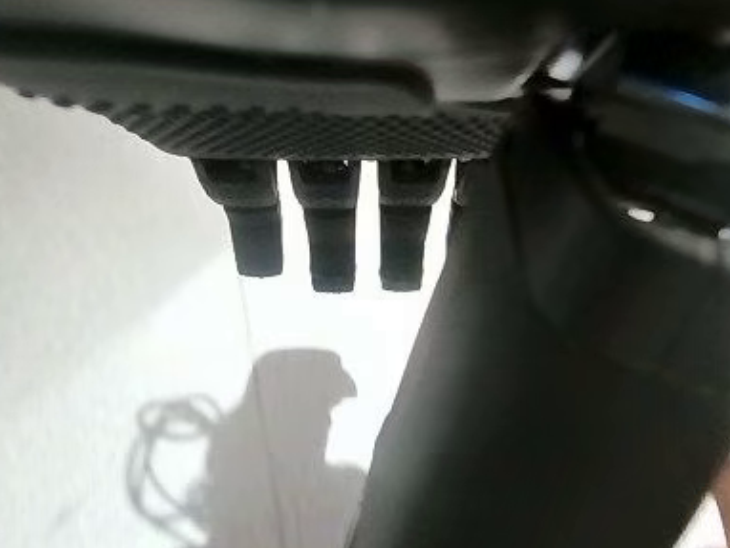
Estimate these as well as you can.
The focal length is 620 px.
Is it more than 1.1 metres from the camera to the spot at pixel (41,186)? No
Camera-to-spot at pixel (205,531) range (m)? Around 0.549 metres
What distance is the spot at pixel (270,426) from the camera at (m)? Around 0.580 metres
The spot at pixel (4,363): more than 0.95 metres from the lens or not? No
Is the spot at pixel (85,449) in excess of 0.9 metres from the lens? No
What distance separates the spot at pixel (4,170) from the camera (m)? Around 0.646 metres
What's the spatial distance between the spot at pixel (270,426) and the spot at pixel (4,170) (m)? Around 0.380 metres
